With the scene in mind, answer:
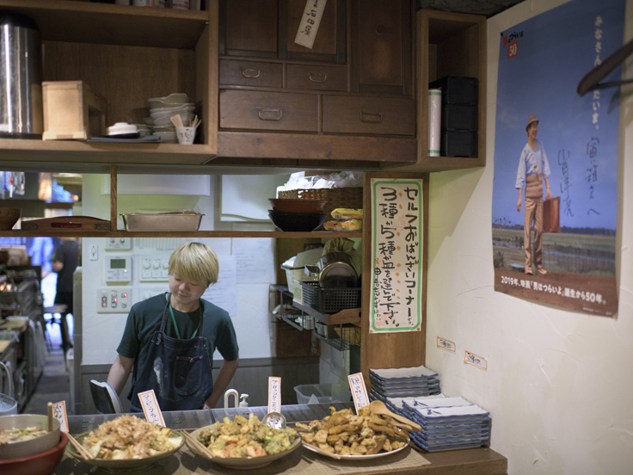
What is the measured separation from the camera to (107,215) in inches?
153

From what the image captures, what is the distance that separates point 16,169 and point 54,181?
5716 millimetres

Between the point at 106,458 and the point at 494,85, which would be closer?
the point at 106,458

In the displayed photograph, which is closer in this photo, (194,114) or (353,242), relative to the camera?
(194,114)

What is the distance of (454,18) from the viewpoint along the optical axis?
2149mm

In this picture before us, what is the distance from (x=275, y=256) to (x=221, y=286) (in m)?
0.47

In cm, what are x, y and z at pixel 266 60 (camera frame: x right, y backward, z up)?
(-19, -200, 65)

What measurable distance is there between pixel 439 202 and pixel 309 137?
0.76m

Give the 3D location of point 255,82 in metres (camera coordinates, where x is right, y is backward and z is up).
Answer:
(-0.22, -1.98, 0.57)

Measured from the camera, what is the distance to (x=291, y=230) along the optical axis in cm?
232

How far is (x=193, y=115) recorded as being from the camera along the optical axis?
2018mm

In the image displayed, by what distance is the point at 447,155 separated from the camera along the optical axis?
2160 mm

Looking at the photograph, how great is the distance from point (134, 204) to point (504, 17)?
2.14 meters

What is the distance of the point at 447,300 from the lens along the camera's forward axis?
241 centimetres

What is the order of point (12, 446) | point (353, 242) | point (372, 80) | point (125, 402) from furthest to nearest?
1. point (125, 402)
2. point (353, 242)
3. point (372, 80)
4. point (12, 446)

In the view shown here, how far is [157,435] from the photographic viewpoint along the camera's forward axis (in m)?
1.94

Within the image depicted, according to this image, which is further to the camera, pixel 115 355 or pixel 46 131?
pixel 115 355

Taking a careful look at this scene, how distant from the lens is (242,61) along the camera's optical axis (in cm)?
197

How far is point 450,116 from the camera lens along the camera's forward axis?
2.14 metres

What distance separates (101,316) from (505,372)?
2991 mm

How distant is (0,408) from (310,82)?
1.85m

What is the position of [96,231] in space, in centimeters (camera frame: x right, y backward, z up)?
(-84, -208, 2)

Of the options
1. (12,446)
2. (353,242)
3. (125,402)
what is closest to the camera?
(12,446)
